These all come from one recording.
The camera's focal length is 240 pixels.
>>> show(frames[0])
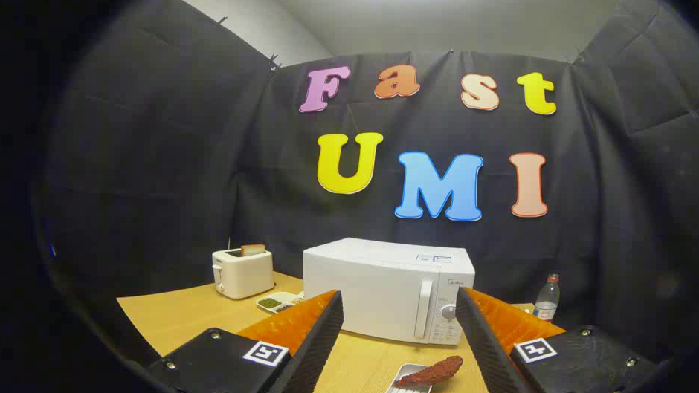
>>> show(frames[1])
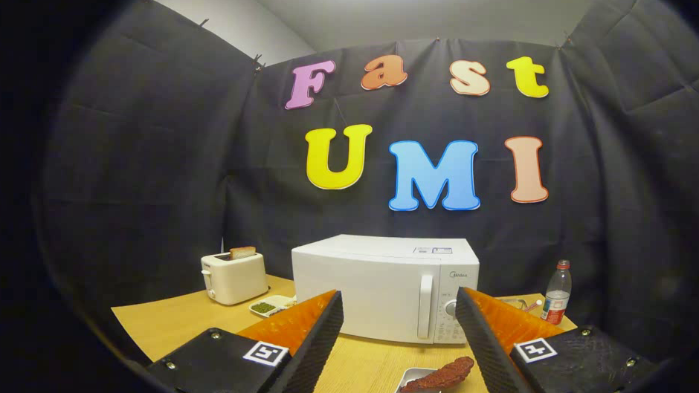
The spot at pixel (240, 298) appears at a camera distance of 65.8 centimeters.
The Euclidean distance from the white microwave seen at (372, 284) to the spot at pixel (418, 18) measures 265.1 centimeters.
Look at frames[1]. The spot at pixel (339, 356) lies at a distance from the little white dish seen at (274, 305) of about 32.1 centimeters.
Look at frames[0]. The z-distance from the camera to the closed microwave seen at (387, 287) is 48.9 centimeters.
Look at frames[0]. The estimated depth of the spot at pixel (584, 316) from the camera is 51.0 centimeters.
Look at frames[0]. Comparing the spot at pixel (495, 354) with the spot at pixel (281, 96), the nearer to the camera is the spot at pixel (495, 354).
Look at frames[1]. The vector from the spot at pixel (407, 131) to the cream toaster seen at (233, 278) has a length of 86.1 centimeters.
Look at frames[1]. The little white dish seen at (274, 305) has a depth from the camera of 65.4 centimeters.
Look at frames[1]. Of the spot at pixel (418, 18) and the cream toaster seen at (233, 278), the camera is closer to the cream toaster seen at (233, 278).
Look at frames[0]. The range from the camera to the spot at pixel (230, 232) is 118.5 centimeters.
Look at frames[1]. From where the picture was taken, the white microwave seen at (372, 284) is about 45.7 centimeters away.
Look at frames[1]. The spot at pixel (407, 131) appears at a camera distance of 91.2 centimeters.
